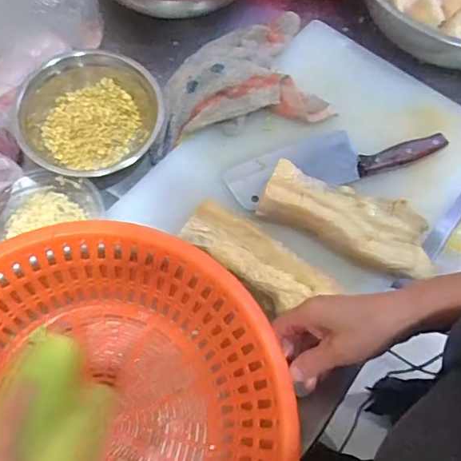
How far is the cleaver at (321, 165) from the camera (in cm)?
66.5
